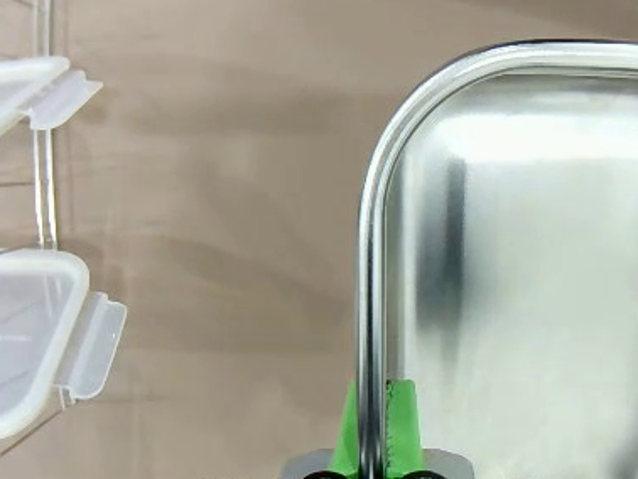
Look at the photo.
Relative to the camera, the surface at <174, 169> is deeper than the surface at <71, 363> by 9.8 cm.
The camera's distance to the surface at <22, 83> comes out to 31.8 cm.
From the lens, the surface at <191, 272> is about 37.5 cm away.
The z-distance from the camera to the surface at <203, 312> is 37.8 cm.
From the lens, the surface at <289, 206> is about 36.7 cm away.
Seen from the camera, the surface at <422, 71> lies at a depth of 35.1 cm.
